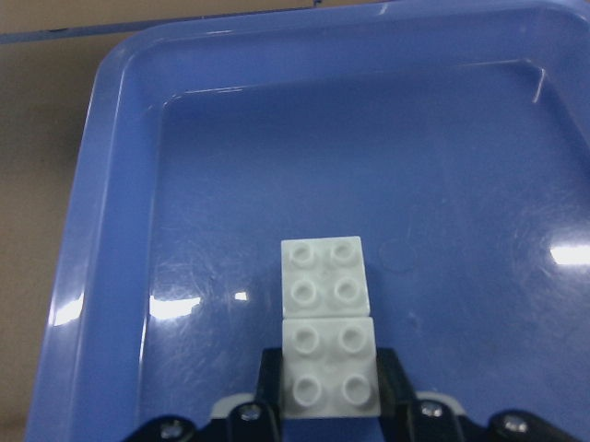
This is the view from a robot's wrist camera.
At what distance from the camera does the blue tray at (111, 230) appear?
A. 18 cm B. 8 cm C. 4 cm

A

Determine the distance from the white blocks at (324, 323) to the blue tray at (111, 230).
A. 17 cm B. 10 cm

B

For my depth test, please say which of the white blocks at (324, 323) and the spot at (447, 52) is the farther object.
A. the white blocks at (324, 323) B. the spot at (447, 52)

B

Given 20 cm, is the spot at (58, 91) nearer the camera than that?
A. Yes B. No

B

